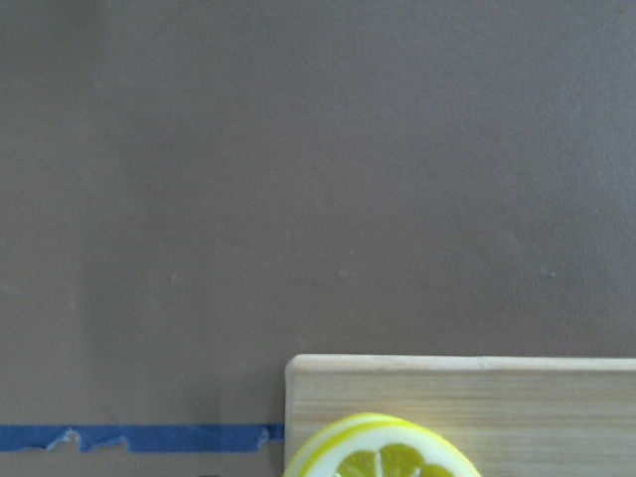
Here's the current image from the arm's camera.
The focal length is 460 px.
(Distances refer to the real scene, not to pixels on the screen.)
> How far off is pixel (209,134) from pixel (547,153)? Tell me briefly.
About 13.3 cm, straight-line.
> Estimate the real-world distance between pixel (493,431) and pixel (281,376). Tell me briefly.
That's roughly 7.6 cm.
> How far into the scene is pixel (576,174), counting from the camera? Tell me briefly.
It's about 17.3 cm away.
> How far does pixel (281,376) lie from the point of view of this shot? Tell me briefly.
Around 17.4 cm.
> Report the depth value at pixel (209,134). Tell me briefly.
Approximately 18.9 cm.
